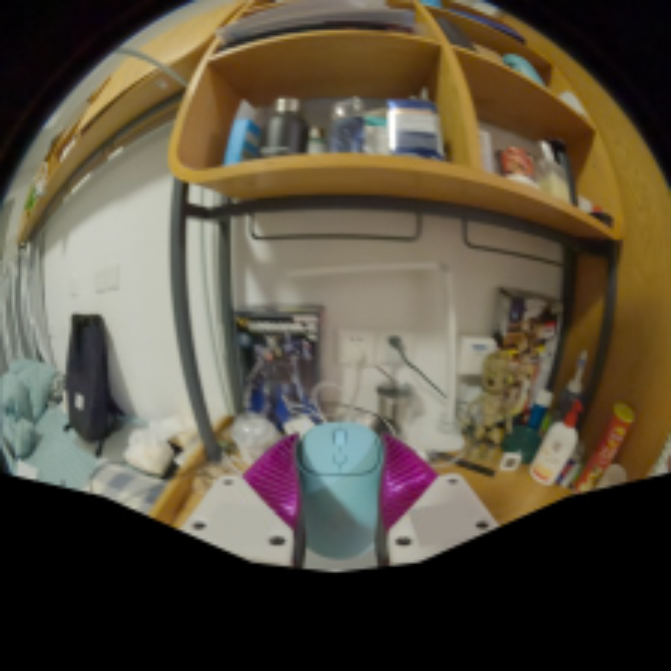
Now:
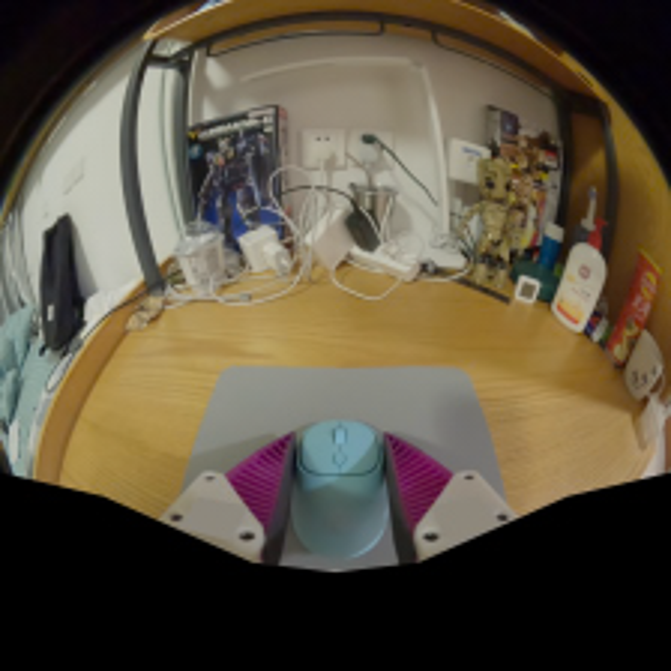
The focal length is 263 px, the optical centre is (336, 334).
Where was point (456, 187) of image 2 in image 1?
[463, 378]
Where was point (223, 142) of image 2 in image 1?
[270, 339]
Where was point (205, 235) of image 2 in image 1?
[259, 427]
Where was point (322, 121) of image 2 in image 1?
[355, 322]
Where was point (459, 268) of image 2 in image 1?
[458, 450]
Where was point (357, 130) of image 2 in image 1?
[386, 332]
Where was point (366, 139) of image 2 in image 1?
[392, 341]
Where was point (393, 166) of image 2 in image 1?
[412, 363]
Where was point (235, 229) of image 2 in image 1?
[280, 413]
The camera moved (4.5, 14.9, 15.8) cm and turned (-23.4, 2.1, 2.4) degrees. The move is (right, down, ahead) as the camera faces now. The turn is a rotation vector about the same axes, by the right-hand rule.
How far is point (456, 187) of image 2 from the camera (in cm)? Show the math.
Match in image 1: (463, 378)
Lens distortion: too large to triangulate
Depth ≈ 44.3 cm
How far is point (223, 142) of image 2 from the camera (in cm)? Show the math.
Match in image 1: (270, 339)
Lens distortion: too large to triangulate
Depth ≈ 34.1 cm
